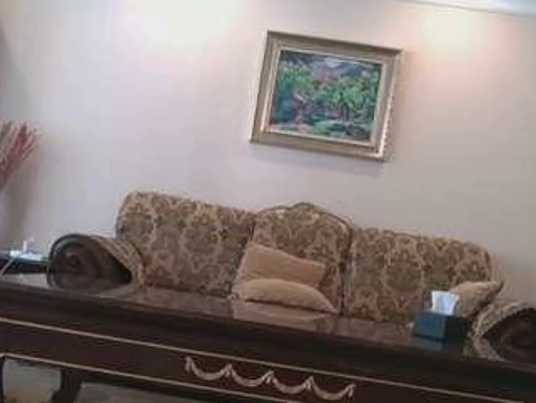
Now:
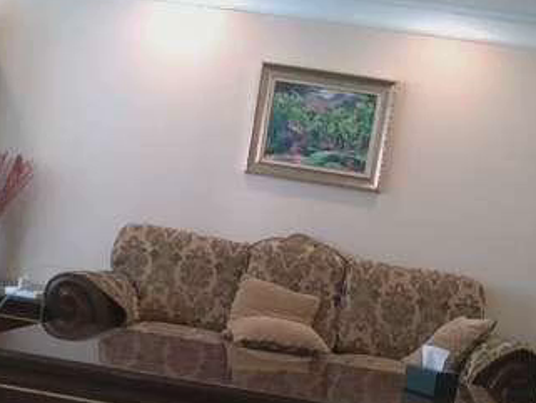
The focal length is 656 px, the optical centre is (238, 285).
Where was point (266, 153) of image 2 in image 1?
[271, 122]
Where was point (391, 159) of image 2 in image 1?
[396, 128]
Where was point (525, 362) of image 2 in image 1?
[532, 321]
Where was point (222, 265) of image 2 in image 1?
[227, 232]
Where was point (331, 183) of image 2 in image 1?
[336, 152]
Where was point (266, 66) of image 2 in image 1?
[271, 34]
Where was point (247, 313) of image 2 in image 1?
[253, 277]
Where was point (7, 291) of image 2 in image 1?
[12, 254]
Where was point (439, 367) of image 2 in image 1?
[449, 311]
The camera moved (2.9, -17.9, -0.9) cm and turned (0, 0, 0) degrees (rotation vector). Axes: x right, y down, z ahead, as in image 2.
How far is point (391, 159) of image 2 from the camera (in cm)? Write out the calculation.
In image 1: (396, 128)
Lens distortion: small
Without the rotation = (396, 128) rotated by (0, 0, 0) degrees = (396, 128)
Parallax in y = 128 - 159 = -31 px
Pixels from centre = 128 - 285 = -157 px
Depth = (focal length × move down - pixels from centre × move ahead) / parallax = (656 × (-17.9) - (-157) × (-0.9)) / (-31) = (-11742.4 - 141.3) / (-31) = -11883.7 / (-31) = 383.3 cm
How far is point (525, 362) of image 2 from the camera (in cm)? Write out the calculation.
In image 1: (532, 321)
Lens distortion: small
Without the rotation = (532, 321) rotated by (0, 0, 0) degrees = (532, 321)
Parallax in y = 321 - 362 = -41 px
Pixels from centre = 321 - 285 = 36 px
Depth = (focal length × move down - pixels from centre × move ahead) / parallax = (656 × (-17.9) - 36 × (-0.9)) / (-41) = (-11742.4 - (-32.4)) / (-41) = -11710 / (-41) = 285.6 cm
